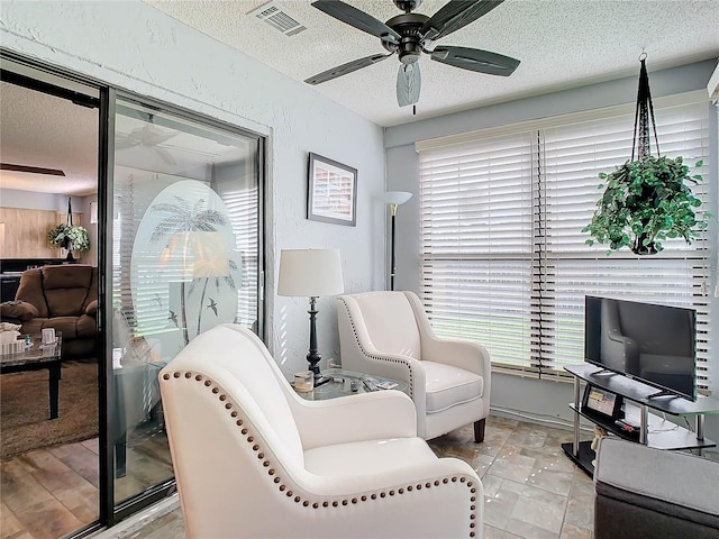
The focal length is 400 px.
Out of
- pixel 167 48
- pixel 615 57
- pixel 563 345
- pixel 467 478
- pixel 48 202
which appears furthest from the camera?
pixel 48 202

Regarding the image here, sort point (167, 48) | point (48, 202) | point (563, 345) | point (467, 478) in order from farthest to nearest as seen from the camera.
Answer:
1. point (48, 202)
2. point (563, 345)
3. point (167, 48)
4. point (467, 478)

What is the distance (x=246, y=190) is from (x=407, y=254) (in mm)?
1714

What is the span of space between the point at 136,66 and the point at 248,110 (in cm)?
70

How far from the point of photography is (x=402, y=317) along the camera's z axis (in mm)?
3188

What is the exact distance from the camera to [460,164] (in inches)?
136

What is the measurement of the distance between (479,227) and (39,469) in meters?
3.42

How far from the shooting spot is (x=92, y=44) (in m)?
1.74

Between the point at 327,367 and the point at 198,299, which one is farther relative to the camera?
the point at 327,367

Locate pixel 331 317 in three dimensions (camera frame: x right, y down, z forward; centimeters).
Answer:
(-23, 39, 326)

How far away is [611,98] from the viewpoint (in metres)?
2.82

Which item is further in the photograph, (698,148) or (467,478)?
(698,148)

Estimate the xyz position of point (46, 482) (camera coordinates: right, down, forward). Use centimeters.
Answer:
(-172, 117, 220)

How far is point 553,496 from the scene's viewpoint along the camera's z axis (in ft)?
6.93

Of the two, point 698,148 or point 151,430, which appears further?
point 698,148

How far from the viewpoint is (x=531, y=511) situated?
1990 millimetres

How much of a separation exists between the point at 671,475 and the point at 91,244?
582cm

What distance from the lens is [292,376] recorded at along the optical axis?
9.23 ft

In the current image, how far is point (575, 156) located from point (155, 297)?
9.74 feet

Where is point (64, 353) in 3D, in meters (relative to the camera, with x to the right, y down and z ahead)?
(-3.05, 0.87, 4.12)

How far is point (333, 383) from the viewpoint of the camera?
235cm

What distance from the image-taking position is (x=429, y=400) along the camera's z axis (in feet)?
7.93

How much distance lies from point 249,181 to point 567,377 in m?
2.68
